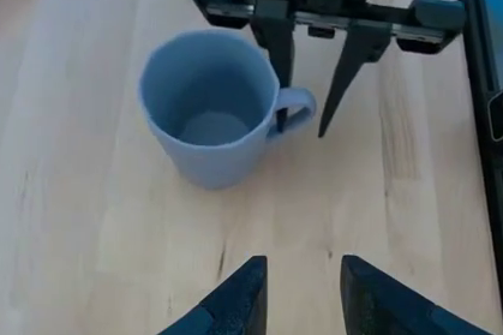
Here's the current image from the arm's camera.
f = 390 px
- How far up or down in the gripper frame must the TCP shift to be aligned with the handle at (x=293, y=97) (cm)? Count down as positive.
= -3.1
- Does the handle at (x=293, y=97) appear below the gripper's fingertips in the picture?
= no
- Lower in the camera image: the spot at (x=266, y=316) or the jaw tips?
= the spot at (x=266, y=316)
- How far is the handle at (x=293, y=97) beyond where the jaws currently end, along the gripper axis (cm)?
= 18.9
